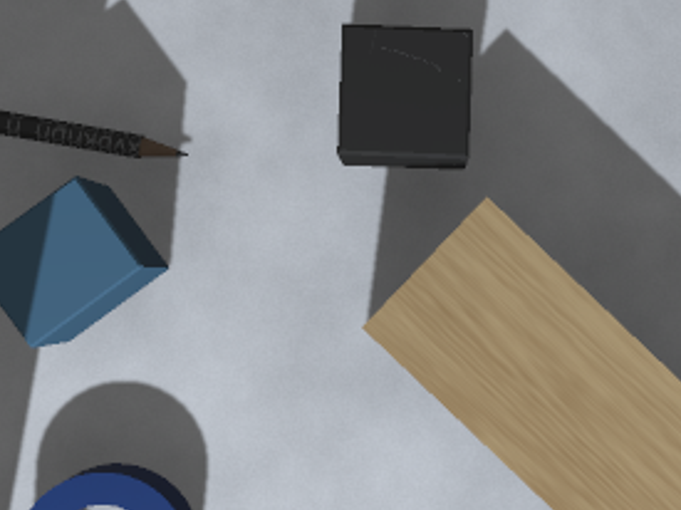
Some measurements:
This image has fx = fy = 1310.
depth of point <117, 474>:
15.3 inches.
depth of point <484, 105>:
15.9 inches.
sensor-to-block at <610, 439> distance:
14.2 inches.
point <320, 449> distance to camera:
15.9 inches.
